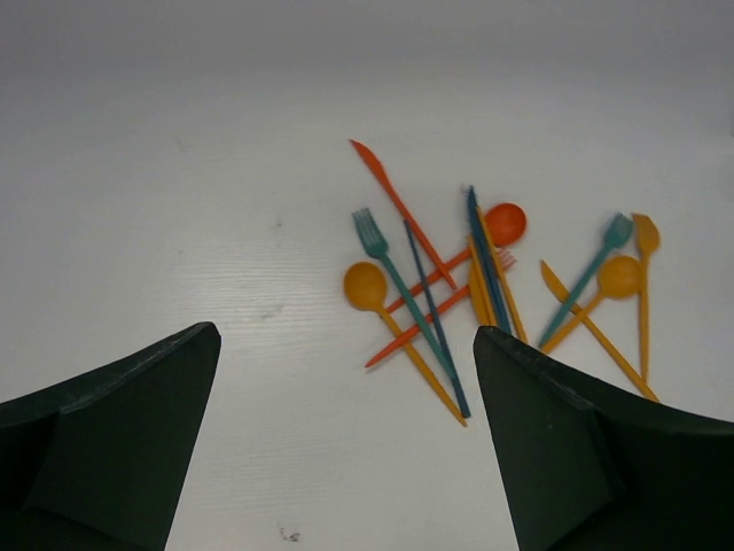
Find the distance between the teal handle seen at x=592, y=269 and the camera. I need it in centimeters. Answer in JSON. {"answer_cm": 44.6}
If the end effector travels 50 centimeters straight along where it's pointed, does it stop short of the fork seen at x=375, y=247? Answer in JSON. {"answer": false}
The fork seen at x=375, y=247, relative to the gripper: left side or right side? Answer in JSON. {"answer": "right"}
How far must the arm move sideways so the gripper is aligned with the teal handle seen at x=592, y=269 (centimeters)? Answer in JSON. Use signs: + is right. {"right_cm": 23.4}
